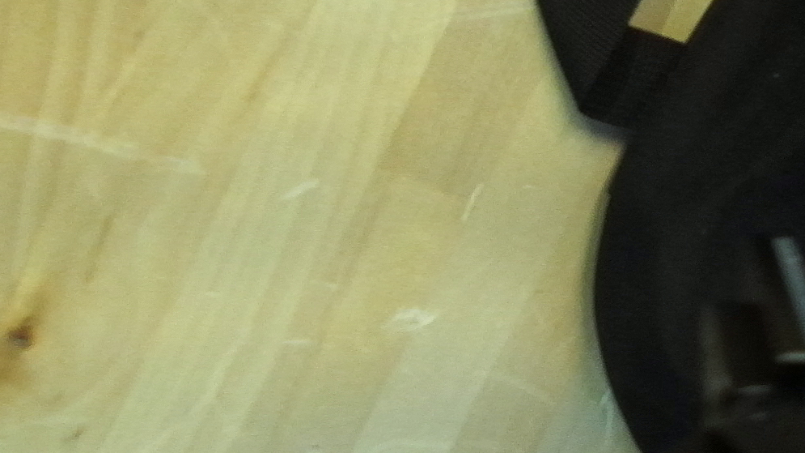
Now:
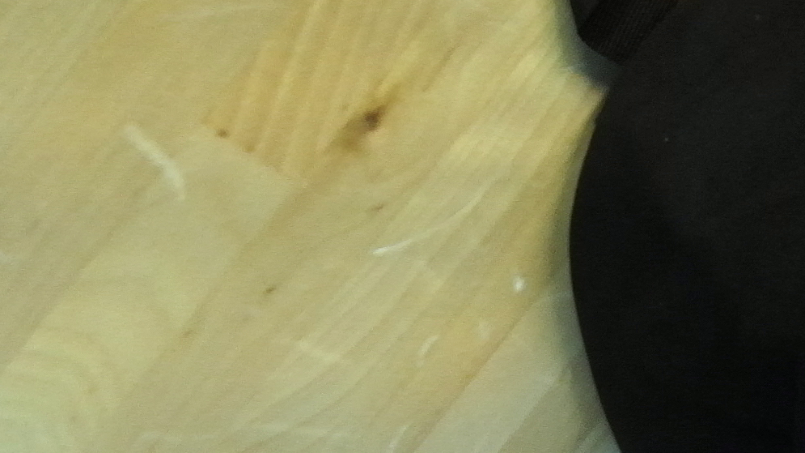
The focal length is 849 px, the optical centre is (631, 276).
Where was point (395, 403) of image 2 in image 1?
out of view
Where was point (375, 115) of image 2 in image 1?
[24, 330]
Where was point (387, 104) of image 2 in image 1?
[37, 312]
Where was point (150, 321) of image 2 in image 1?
out of view
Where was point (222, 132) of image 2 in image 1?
out of view
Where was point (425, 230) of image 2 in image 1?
[156, 439]
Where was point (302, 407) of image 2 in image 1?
out of view
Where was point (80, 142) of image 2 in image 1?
out of view
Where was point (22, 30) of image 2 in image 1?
out of view
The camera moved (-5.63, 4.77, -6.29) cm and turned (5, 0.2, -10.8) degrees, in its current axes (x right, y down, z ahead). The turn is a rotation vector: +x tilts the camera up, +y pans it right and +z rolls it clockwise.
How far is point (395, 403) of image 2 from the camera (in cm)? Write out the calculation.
Match in image 1: out of view, so can't triangulate
Depth by eye: about 27.6 cm
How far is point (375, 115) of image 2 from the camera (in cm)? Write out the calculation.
Match in image 1: (24, 330)
Lens distortion: small
With the camera's turn undone = (24, 330) rotated by (-5, -0.2, 10.8) degrees = (11, 289)
Disparity in x = 11 - 375 = -364 px
Pixels from centre = 11 - 631 = -620 px
Depth = (focal length * move right - pixels from centre * move ahead) / disparity = (849 * (-5.63) - (-620) * (-6.29)) / (-364) = (-4779.87 - 3899.8) / (-364) = -8679.67 / (-364) = 23.8 cm
